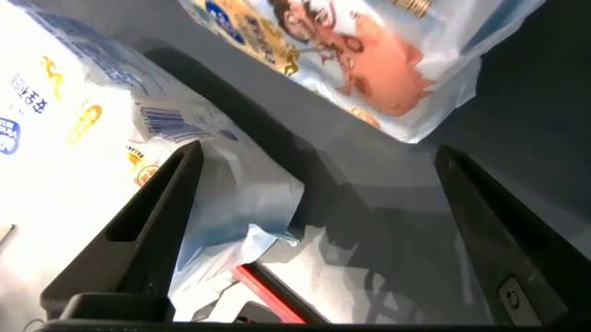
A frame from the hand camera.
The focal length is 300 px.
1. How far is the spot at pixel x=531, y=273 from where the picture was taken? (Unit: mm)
about 73 millimeters
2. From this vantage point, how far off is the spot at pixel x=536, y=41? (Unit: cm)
about 17.9 centimeters
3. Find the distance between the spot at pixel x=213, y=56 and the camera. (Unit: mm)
about 261 millimeters
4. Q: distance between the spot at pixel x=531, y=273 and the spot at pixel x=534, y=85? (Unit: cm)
about 15.1 centimeters
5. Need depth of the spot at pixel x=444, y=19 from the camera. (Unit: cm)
about 10.1 centimeters
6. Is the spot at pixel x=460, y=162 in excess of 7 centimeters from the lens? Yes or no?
yes
